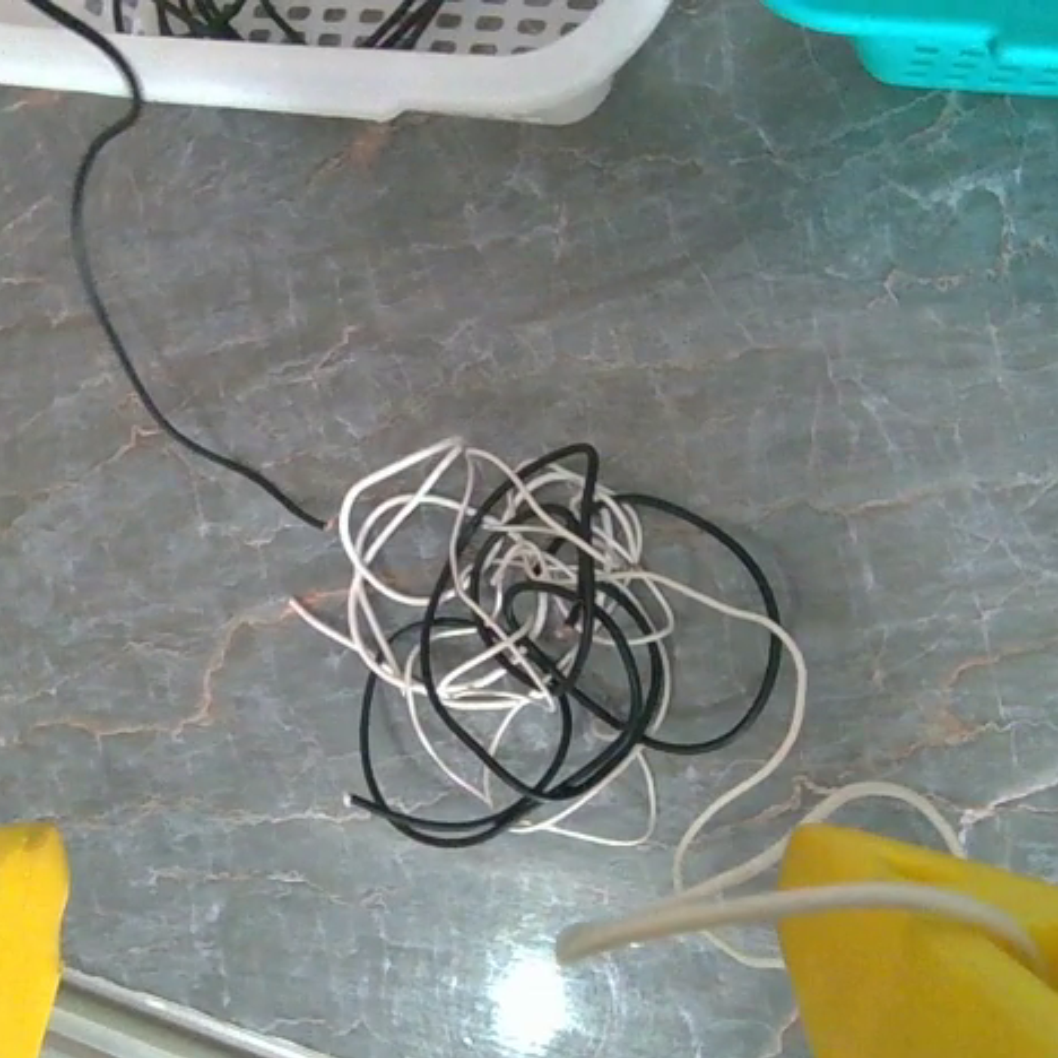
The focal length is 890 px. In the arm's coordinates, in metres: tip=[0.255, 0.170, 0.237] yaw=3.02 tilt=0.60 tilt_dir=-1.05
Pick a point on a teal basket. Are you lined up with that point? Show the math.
Teal basket: pixel (1002, 46)
Spot straight below the gripper: (674, 650)
Gap right in the image ≈ 0.076 m
Gap up in the image ≈ 0.133 m
Image right, in the arm's axes = (cos(yaw), sin(yaw)) = (cos(3.02), sin(3.02)) = (-0.993, 0.121)
Image up, in the arm's axes = (-sin(yaw), cos(yaw)) = (-0.121, -0.993)
Move = gap right × image right + gap up × image up = 0.076 × (-0.993, 0.121) + 0.133 × (-0.121, -0.993) = (-0.092, -0.123) m
Goal = tip + move = (0.255, 0.170) + (-0.092, -0.123) = (0.163, 0.047) m
Distance to move = √((-0.092)² + (-0.123)²) = 0.154 m
Lined up (within 0.02 m)? 0.154 ≥ 0.02, so no
